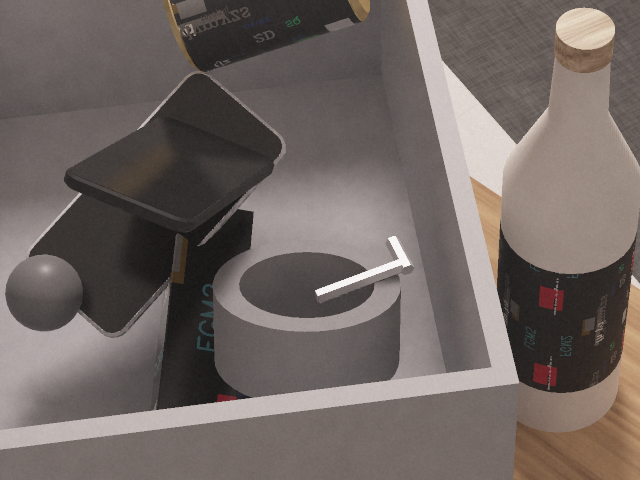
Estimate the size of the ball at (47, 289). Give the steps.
Actual size ≈ 4.4 cm
Opposite edges: (17, 320), (70, 266)
Size in pixels = √((70 − 17)² + (320 − 266)²) = 76 px
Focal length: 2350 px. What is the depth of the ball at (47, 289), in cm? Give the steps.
Depth = focal length × actual size / size in pixels = 2350 × 4.4 / 76 = 136.1 cm
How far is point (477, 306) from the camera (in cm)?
124.5
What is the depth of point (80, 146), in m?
1.551
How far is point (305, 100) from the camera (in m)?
1.572
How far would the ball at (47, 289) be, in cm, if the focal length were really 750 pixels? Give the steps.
Depth = focal length × actual size / size in pixels = 750 × 4.4 / 76 = 43.4 cm
